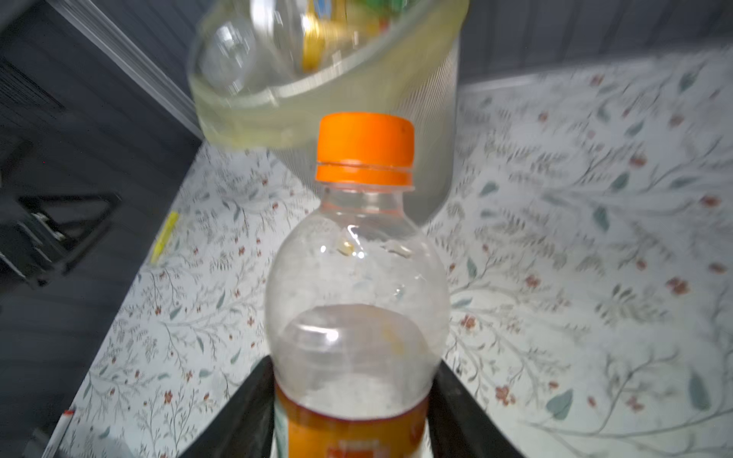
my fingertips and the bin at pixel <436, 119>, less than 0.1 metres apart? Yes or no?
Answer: No
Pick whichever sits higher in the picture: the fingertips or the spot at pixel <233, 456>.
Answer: The fingertips
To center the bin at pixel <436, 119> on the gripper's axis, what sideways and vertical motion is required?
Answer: Right: 0.076 metres and up: 0.062 metres
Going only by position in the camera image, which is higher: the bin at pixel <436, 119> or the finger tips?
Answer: The bin at pixel <436, 119>
